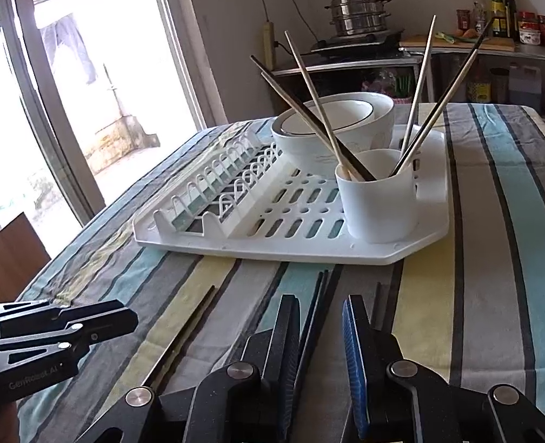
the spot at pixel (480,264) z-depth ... 23 centimetres
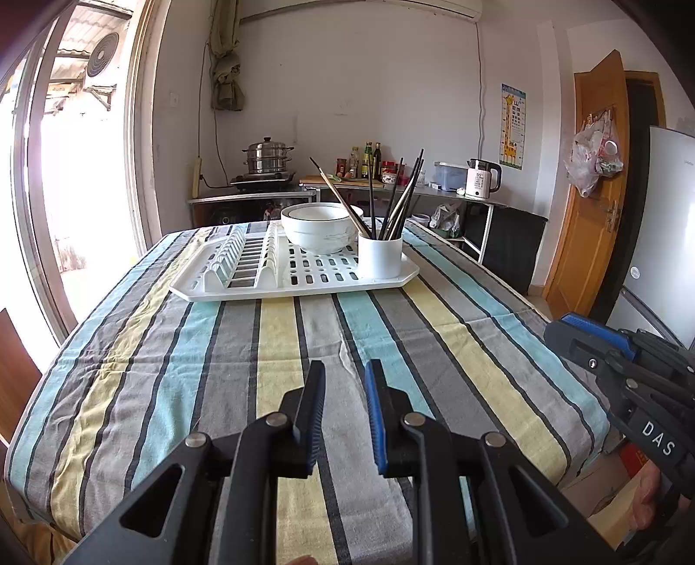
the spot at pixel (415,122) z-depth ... 148 centimetres
